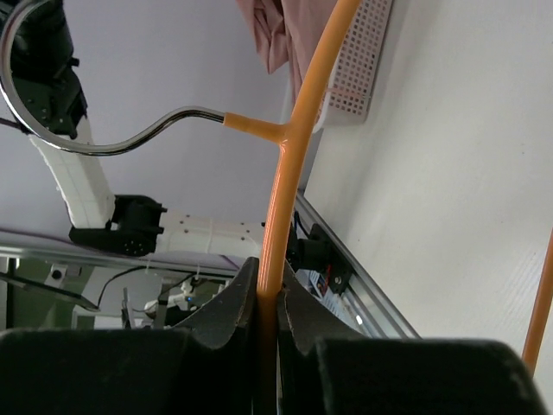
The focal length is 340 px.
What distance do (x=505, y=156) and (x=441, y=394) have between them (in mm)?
406

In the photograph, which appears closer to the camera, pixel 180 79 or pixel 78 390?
pixel 78 390

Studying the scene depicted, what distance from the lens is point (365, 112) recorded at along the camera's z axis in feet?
2.086

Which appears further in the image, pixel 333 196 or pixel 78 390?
pixel 333 196

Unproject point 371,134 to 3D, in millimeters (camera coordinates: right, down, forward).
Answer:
(175, -140, 624)

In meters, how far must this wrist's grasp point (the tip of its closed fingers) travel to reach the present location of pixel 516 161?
0.326

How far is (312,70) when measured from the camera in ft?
0.334

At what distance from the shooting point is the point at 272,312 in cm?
9.1

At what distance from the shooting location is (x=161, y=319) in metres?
1.030

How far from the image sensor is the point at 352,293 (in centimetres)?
60.4

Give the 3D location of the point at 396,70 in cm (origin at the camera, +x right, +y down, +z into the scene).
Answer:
(20.5, -23.9, 57.6)

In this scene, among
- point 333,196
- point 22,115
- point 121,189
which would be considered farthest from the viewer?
point 121,189

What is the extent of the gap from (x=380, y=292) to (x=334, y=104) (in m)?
0.325

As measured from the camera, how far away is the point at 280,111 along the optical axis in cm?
87.8

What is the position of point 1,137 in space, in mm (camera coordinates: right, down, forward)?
(-617, -165, 751)

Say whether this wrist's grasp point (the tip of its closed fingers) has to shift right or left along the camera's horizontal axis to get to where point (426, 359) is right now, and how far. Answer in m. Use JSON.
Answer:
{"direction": "right", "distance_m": 0.018}

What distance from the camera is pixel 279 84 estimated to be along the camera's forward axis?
850 mm

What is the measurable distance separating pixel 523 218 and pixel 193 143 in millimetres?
722

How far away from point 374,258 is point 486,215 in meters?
0.212

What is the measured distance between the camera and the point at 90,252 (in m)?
0.894

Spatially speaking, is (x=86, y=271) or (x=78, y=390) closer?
(x=78, y=390)

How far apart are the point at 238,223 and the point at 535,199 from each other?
0.447 meters

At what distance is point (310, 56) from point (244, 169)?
0.413 meters

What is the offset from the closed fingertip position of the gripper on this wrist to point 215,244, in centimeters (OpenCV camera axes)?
(-10.4, 4.0, 45.2)

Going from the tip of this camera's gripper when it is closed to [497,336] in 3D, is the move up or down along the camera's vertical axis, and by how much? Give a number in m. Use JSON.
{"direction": "down", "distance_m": 0.107}

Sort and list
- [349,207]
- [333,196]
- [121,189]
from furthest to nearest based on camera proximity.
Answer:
[121,189]
[333,196]
[349,207]

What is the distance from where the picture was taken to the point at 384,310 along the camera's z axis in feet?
1.673
